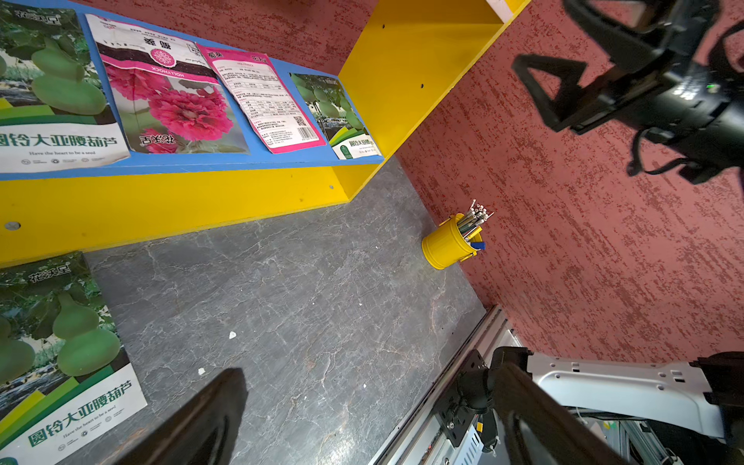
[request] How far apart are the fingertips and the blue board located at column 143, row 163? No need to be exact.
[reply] The fingertips are 0.27 m from the blue board located at column 143, row 163.
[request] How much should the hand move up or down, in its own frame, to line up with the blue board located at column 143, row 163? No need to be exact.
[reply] In the tool frame, the vertical correction needed to align with the blue board located at column 143, row 163 is 0.03 m up.
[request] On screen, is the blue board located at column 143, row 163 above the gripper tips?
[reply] Yes.
